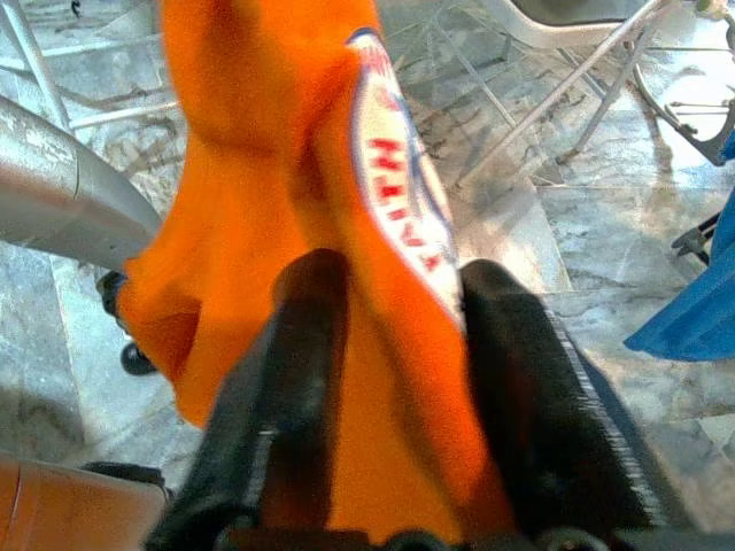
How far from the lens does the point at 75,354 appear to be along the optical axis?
0.814 metres

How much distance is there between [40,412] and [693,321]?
1.067m

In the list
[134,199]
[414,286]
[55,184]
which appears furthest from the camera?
[134,199]

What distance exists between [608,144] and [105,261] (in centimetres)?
131.7

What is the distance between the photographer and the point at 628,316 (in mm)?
1039

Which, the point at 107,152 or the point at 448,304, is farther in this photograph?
the point at 107,152

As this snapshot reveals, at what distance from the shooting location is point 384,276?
2.71 inches

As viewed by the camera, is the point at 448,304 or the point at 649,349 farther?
the point at 649,349

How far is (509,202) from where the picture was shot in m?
1.141

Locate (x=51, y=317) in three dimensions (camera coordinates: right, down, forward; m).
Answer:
(-0.571, 0.088, 0.839)

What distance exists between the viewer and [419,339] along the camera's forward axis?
0.066 meters

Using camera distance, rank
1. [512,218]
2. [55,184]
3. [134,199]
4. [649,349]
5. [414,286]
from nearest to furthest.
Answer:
[414,286], [55,184], [134,199], [649,349], [512,218]

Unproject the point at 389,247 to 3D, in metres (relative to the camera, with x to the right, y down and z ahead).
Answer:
(0.003, -0.003, 0.071)

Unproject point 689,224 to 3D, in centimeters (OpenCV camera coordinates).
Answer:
(83.8, -11.5, 120.7)

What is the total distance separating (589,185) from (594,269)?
0.260 metres

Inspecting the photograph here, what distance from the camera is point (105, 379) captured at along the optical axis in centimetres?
80.1

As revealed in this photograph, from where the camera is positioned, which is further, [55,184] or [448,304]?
[55,184]

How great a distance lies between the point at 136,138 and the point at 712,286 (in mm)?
1153

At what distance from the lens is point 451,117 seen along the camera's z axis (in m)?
1.251

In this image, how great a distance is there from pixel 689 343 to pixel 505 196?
0.518 meters

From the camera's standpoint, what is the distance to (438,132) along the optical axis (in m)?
1.215

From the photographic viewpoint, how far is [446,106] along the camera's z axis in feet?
4.163
